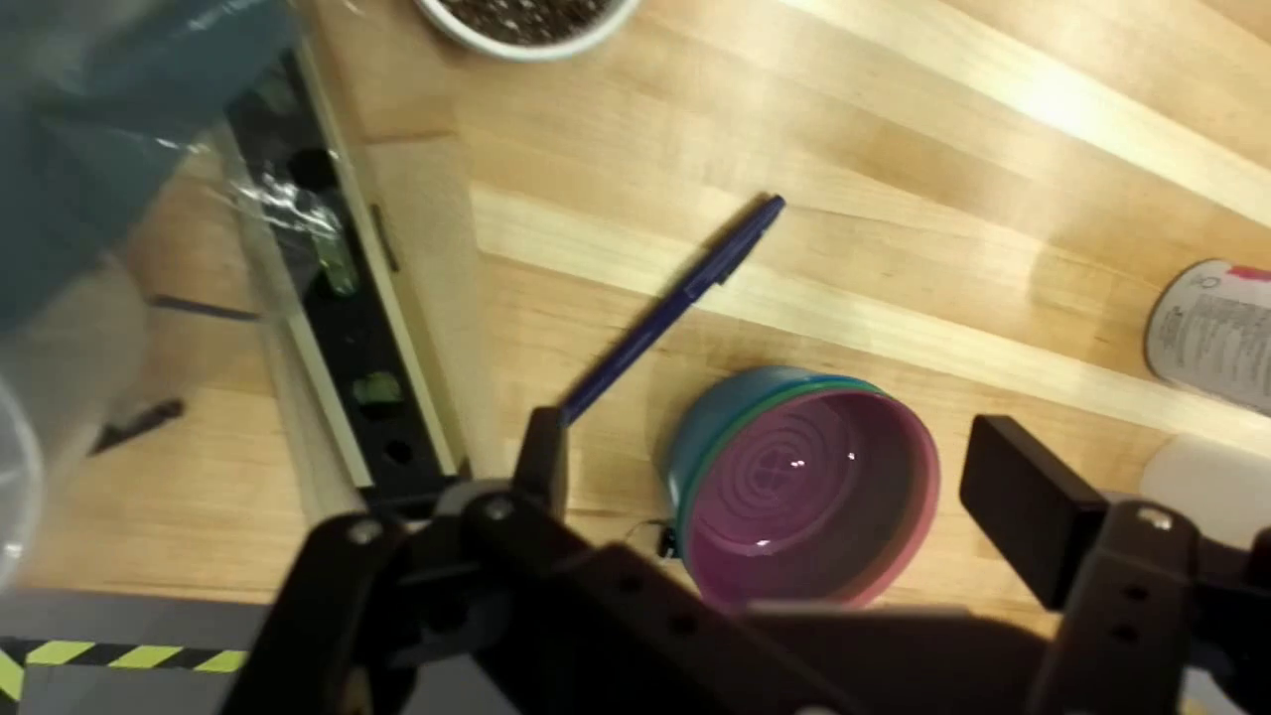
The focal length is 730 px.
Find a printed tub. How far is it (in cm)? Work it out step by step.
Location: (1216, 333)
Edges: (1207, 261), (1207, 395)
Apparent size = 395 − 261 = 134 px
Real size ≈ 7.5 cm
Distance from the camera = focal length × real size ÷ apparent size = 730 × 7.5 ÷ 134 = 40.9 cm
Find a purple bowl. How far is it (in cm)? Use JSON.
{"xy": [784, 487], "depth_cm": 36.6}
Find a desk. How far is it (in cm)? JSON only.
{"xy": [953, 200], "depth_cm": 35.6}
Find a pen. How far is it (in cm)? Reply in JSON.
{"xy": [675, 307], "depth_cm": 32.9}
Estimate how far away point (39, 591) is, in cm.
30.1
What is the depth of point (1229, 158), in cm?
39.6
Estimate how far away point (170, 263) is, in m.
0.263
